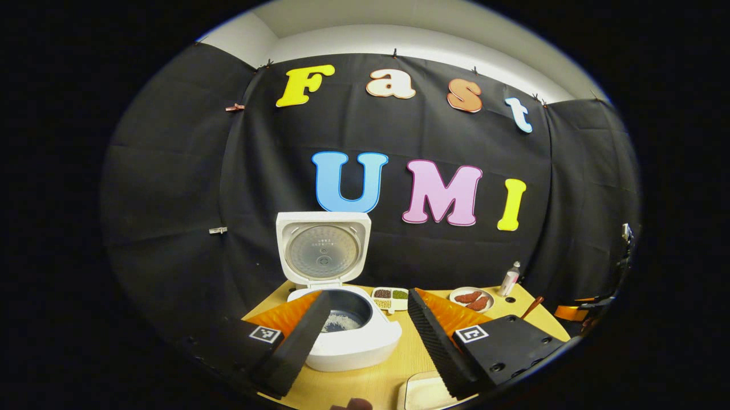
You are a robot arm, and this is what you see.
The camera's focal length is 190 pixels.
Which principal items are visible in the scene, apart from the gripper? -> Rice cooker, plate of food, divided container, bottle, colourful letters, black cloth.
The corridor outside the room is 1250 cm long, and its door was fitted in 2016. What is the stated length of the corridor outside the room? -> The corridor is stated to be 1250 cm long.
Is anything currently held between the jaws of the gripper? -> No, the jaws are open and nothing is held between them.
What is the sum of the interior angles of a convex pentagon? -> The interior angles of a convex pentagon sum to 540 degrees.
In this picture, how far from the camera is the point at 441,192 (centimetres)? -> roughly 73.2 centimetres
does the point at 283,231 sit closer to the lens than the open rice cooker at 342,333 does
Reply YES or NO. -> NO
Let me know the depth of the point at 323,166. I need it in centimetres. -> roughly 74.9 centimetres
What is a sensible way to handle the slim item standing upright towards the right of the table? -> Grip its body gently, keeping it upright.
